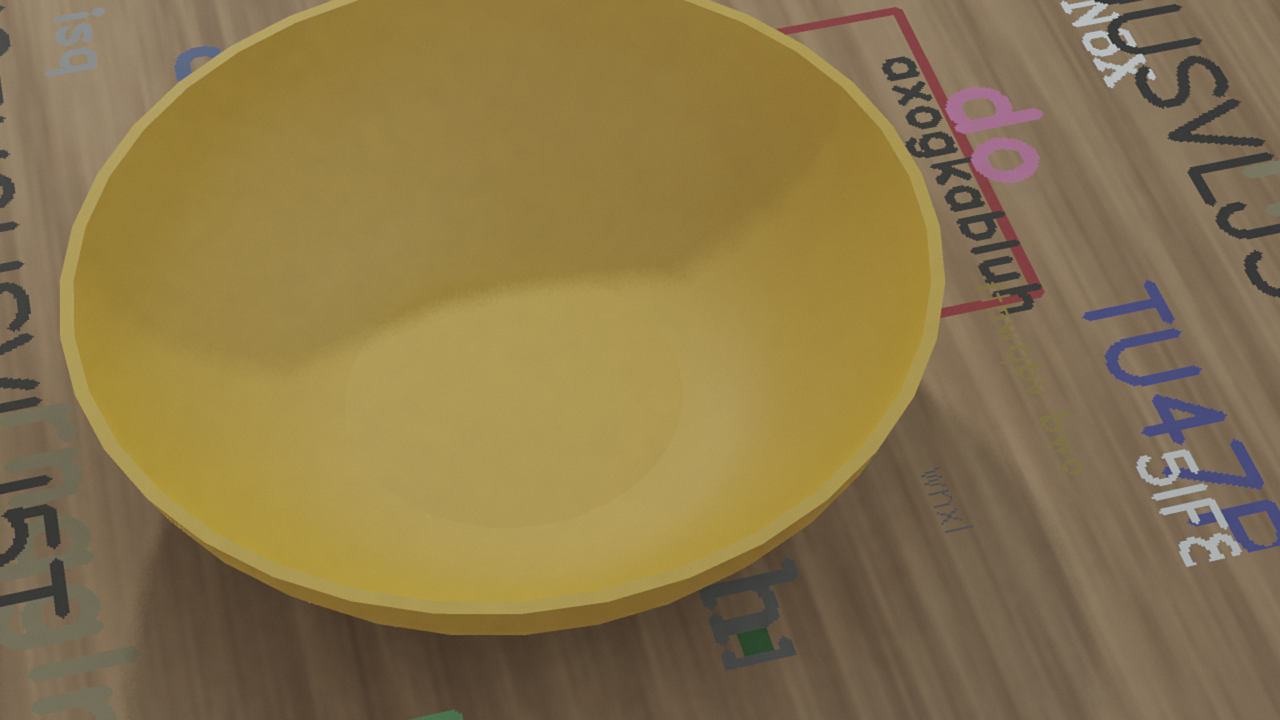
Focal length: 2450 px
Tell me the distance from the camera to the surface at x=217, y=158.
58 centimetres
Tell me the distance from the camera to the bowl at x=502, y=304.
59 centimetres
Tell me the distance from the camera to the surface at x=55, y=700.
52 centimetres
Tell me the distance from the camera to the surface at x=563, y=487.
56 centimetres
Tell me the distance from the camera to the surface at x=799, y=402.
56 centimetres
